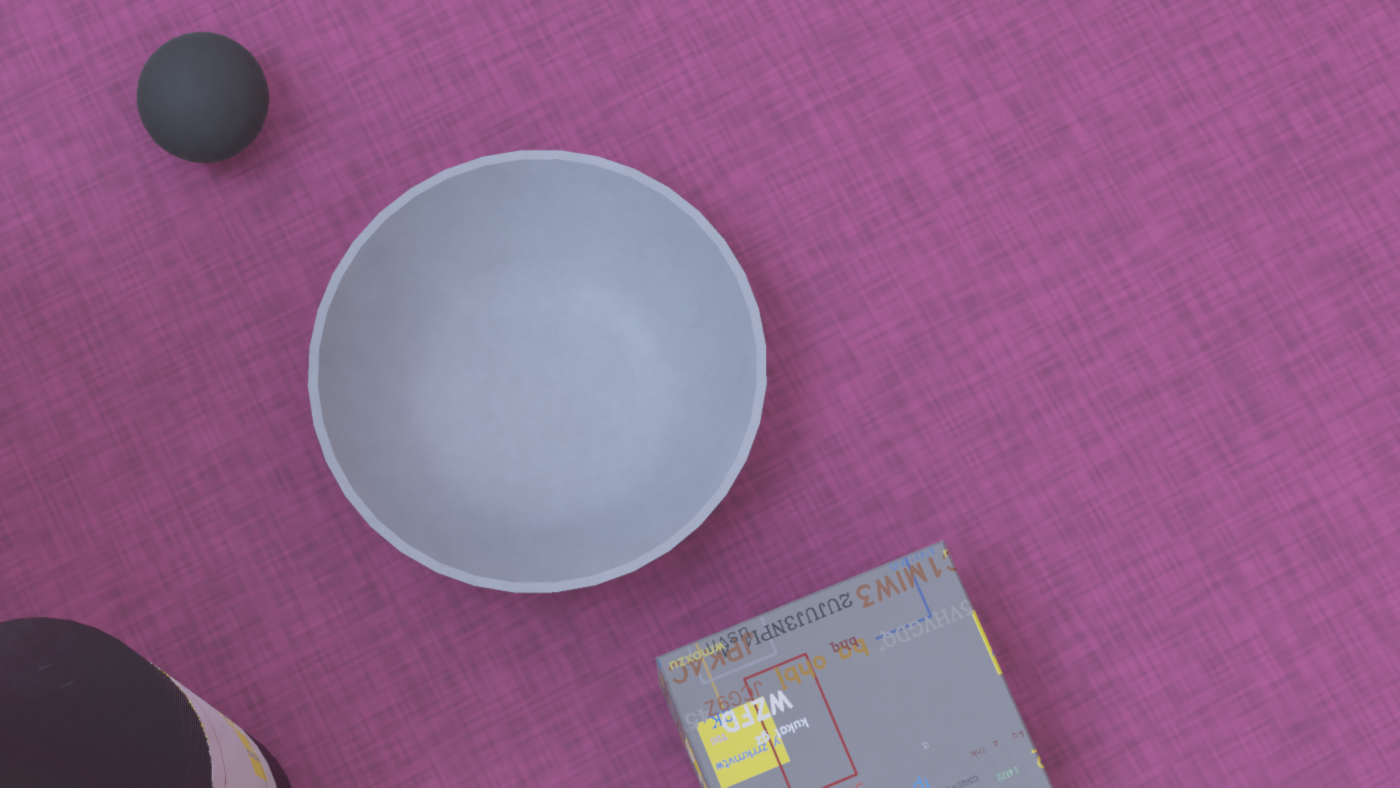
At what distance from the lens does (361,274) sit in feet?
2.706

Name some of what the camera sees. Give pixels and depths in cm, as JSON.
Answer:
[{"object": "ball", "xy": [202, 97], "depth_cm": 83.4}]

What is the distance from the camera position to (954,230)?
86.5 cm

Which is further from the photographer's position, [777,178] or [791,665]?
[777,178]

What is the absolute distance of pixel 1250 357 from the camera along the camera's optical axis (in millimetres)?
854

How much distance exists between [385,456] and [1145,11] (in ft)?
0.976

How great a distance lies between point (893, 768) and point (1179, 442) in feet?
0.523

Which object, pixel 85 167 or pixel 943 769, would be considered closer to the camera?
pixel 943 769

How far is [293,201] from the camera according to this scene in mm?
868

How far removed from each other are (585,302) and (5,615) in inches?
8.32

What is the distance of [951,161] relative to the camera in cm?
87.1

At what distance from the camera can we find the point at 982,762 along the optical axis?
76.5 centimetres

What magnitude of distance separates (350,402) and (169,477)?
7.0 centimetres

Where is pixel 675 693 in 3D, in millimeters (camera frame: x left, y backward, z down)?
(7, -770, 88)

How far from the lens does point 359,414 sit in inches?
32.49

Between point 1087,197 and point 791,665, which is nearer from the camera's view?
point 791,665

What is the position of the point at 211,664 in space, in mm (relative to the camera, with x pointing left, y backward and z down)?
(155, -830, 86)

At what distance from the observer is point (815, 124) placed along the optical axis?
2.870ft
